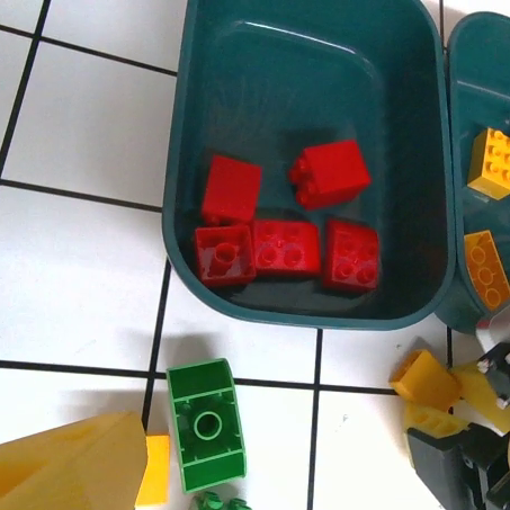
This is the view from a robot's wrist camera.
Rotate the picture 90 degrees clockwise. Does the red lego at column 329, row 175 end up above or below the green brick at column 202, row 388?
Below

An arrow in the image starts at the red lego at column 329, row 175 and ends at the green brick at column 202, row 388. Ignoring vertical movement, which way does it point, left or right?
Left

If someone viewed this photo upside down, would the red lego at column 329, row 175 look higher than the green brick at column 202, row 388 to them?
No

